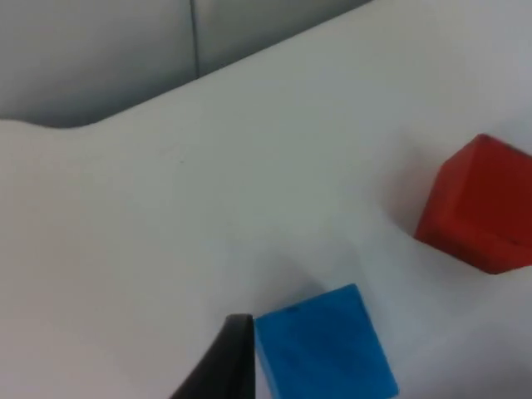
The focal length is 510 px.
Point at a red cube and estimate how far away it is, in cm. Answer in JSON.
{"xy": [478, 204], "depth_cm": 24.6}
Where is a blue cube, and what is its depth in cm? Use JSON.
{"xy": [323, 347], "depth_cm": 21.7}
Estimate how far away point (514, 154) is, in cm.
25.6
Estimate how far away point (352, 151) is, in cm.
30.2
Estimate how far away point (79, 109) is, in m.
0.315
